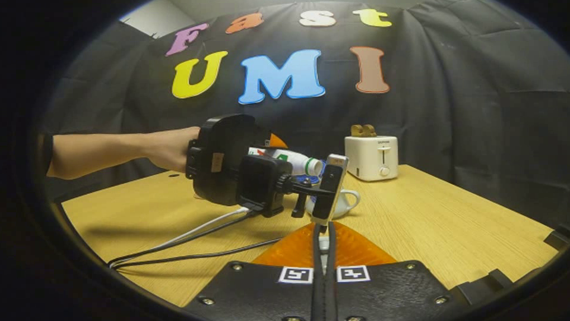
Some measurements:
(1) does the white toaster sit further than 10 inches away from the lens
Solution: Yep.
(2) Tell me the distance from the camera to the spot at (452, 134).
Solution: Roughly 19.4 inches.
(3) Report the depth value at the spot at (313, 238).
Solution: Roughly 4.4 inches.
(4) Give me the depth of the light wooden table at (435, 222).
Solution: Roughly 8.2 inches.
